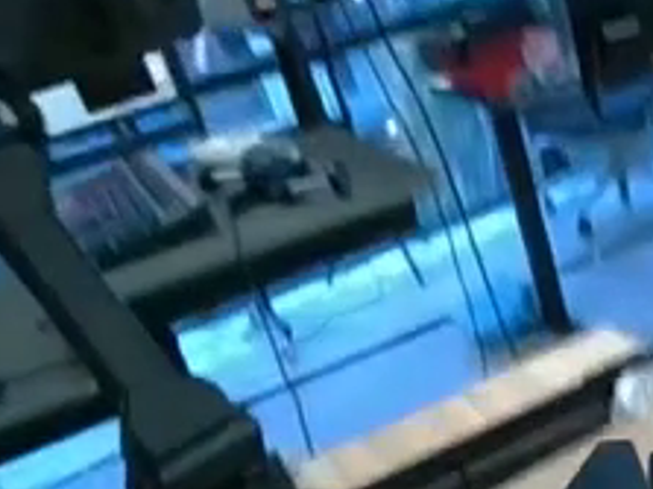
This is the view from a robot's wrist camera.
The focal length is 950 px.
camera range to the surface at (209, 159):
141.5 centimetres
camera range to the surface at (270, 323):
350.8 centimetres
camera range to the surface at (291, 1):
41.4 centimetres
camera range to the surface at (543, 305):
292.1 centimetres
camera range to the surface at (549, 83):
256.1 centimetres
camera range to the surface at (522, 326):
298.3 centimetres
